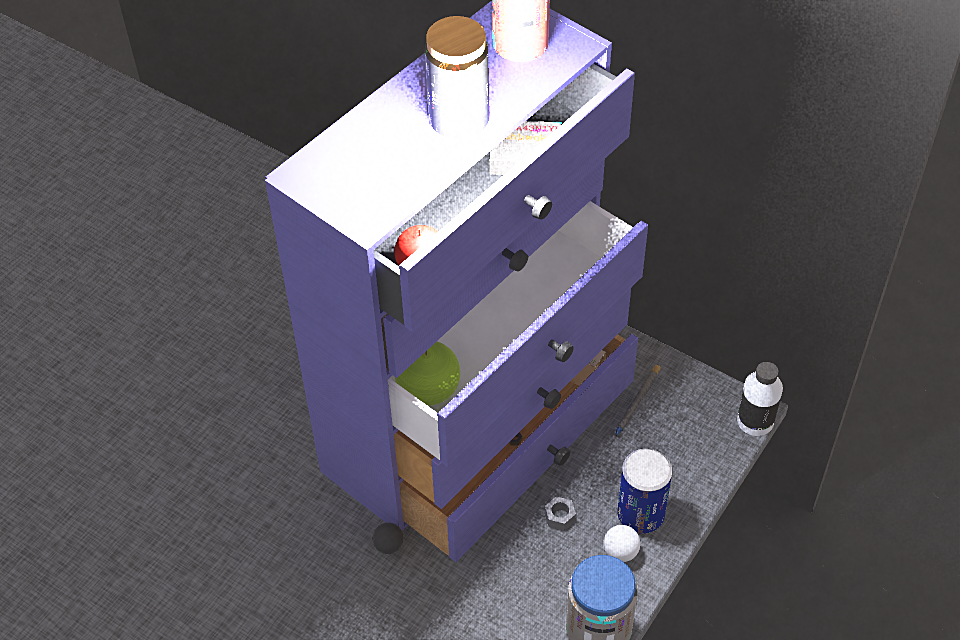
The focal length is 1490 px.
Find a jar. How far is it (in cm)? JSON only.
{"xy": [601, 600], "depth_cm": 184.7}
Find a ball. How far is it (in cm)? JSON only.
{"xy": [387, 538], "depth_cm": 200.6}
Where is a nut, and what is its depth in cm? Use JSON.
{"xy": [560, 505], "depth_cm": 206.6}
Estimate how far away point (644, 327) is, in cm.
289.6
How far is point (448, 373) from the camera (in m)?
1.835
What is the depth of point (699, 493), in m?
2.088
